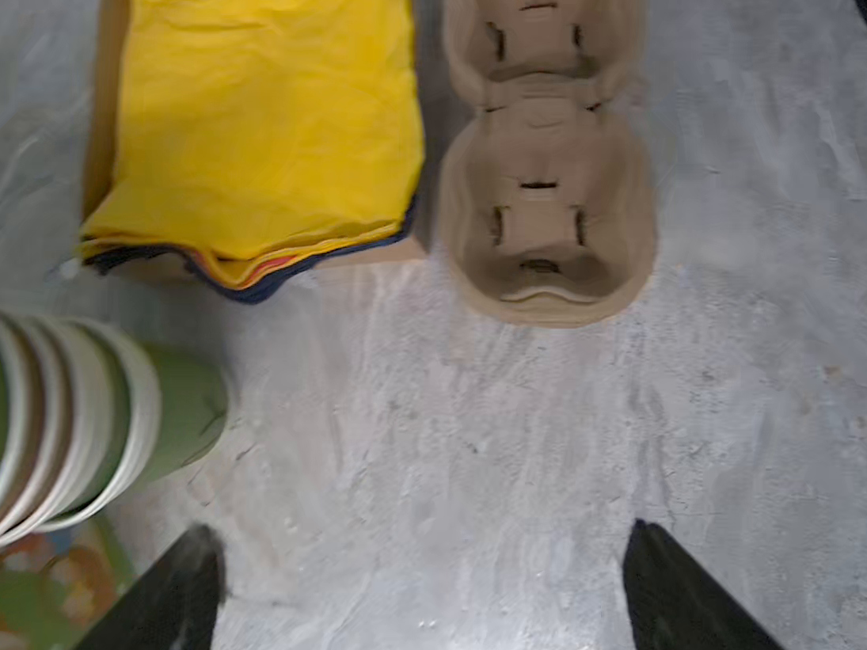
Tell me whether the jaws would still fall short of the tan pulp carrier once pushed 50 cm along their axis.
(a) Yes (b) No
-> (b)
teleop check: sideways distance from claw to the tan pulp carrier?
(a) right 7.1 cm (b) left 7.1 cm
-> (a)
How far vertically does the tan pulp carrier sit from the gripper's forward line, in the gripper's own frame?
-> Up 1.6 cm.
